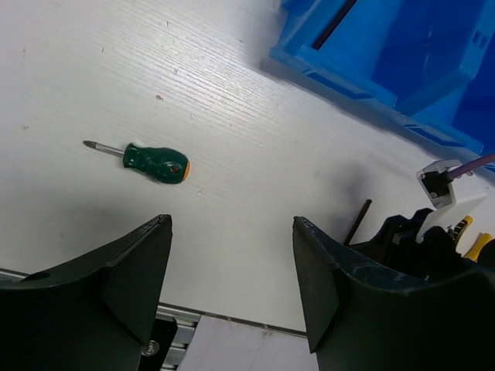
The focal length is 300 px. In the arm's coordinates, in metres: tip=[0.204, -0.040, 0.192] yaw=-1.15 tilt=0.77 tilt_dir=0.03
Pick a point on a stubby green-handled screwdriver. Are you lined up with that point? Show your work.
Stubby green-handled screwdriver: at (165, 165)
Going straight down, the gripper lands at: (181, 178)
Offset right in the image: about -0.015 m
Offset up in the image: about 0.013 m
Image right, in the arm's axes = (cos(yaw), sin(yaw)) = (cos(-1.15), sin(-1.15)) = (0.408, -0.913)
Image up, in the arm's axes = (-sin(yaw), cos(yaw)) = (0.913, 0.408)
Move = offset right * image right + offset up * image up = -0.015 * (0.408, -0.913) + 0.013 * (0.913, 0.408) = (0.006, 0.019) m
New position = tip + move = (0.204, -0.040) + (0.006, 0.019) = (0.210, -0.021) m
Length of the move = sqrt(0.006^2 + 0.019^2) = 0.01992 m
Lined up (within 0.02 m)? 0.01992 < 0.02, so yes
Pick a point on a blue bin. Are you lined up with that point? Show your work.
Blue bin: at (397, 54)
Going straight down, the gripper lands at: (181, 178)
Offset right in the image: about 0.242 m
Offset up in the image: about 0.130 m
Image right, in the arm's axes = (cos(yaw), sin(yaw)) = (cos(-1.15), sin(-1.15)) = (0.408, -0.913)
Image up, in the arm's axes = (-sin(yaw), cos(yaw)) = (0.913, 0.408)
Move = offset right * image right + offset up * image up = 0.242 * (0.408, -0.913) + 0.130 * (0.913, 0.408) = (0.217, -0.168) m
New position = tip + move = (0.204, -0.040) + (0.217, -0.168) = (0.421, -0.208) m
Length of the move = sqrt(0.217^2 + (-0.168)^2) = 0.274 m
Lined up (within 0.02 m)? 0.274 >= 0.02, so no
